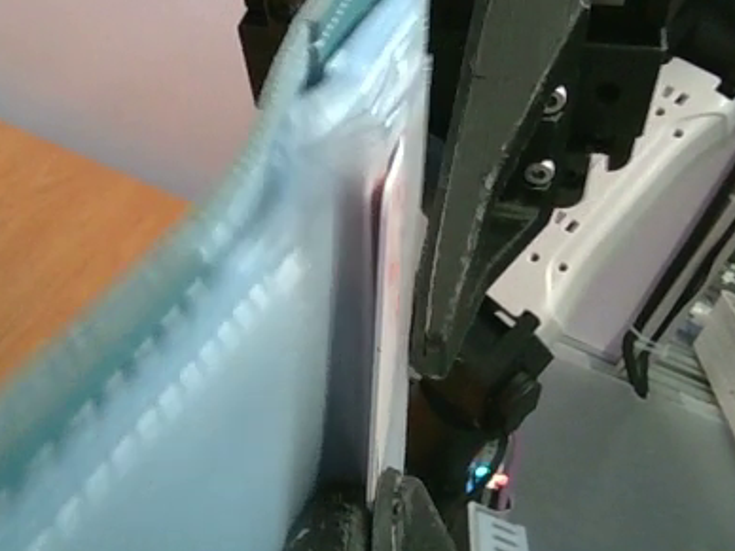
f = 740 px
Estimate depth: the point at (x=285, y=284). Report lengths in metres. 0.088 metres.
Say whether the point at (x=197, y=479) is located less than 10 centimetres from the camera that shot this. Yep.
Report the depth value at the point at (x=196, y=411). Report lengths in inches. 3.2 inches.
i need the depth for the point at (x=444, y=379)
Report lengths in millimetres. 469 millimetres.
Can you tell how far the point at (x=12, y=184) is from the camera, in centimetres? 64.8 centimetres.
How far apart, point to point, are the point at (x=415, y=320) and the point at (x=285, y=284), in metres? 0.041 metres.
